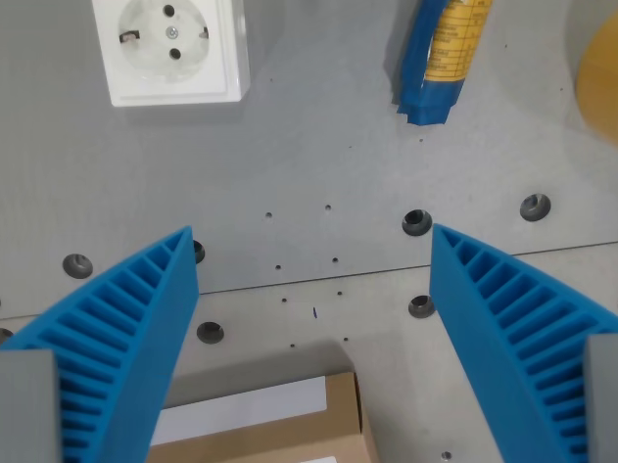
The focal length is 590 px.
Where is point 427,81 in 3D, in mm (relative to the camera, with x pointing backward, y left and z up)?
(-290, -58, 73)

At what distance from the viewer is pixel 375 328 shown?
0.39m

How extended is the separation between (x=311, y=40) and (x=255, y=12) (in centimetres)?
3.2

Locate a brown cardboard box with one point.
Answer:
(290,428)

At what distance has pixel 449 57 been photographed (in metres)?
0.29

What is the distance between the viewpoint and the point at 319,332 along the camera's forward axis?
395 mm

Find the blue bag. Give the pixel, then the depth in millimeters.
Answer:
[438,57], 285 millimeters

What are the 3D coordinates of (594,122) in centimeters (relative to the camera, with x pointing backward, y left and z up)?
(-32.3, -15.4, 5.9)

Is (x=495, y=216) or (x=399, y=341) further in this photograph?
(x=399, y=341)

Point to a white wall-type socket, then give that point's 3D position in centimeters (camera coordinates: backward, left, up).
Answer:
(169, 49), at (-28.5, 6.6, 8.7)

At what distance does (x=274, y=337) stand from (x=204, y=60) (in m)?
0.20

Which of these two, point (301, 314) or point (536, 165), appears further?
point (301, 314)

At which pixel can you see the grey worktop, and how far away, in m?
(318,163), 0.344 m

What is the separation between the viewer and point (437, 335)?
397 millimetres

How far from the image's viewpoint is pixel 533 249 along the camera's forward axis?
1.214 ft

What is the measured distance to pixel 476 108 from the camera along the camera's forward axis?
1.086 ft

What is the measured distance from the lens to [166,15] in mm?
279

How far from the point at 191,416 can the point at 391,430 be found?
5.73 inches

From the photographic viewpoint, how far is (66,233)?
0.36m

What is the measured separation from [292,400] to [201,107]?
0.20 meters

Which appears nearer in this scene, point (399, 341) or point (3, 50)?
point (3, 50)
